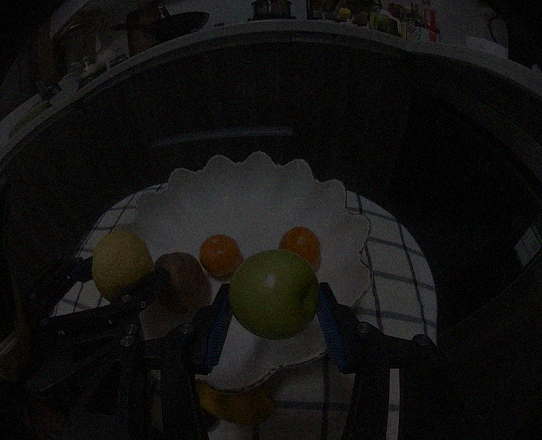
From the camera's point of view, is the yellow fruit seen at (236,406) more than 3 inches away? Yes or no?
Yes

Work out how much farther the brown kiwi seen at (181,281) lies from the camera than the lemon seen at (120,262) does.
About 2.6 inches

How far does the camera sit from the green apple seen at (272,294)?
About 3.4 inches

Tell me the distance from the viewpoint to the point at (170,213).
About 10.5 inches

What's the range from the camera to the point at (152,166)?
About 31.8 inches

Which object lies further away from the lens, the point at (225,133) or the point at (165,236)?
The point at (225,133)

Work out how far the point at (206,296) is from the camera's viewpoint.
About 8.4 inches

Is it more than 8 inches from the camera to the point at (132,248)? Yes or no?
No

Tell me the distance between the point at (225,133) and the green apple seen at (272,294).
About 29.2 inches

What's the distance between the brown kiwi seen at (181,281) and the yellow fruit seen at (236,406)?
About 4.8 inches

